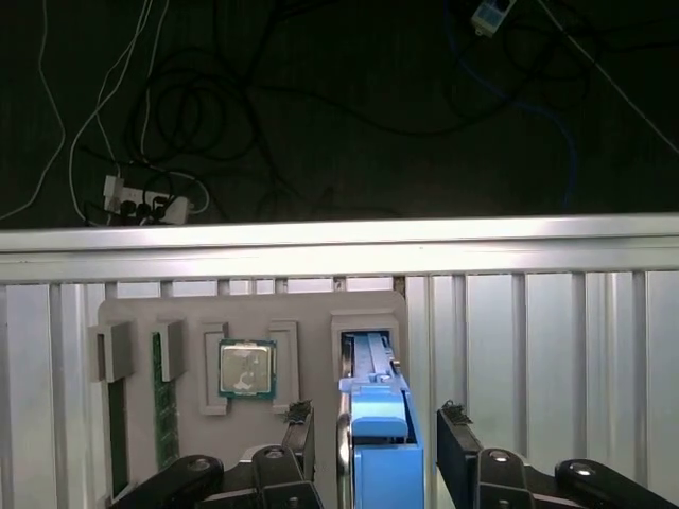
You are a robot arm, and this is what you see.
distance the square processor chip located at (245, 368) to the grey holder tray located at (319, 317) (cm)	6
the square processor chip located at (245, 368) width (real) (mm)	36
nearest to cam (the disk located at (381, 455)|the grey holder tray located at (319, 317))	disk
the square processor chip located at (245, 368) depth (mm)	265
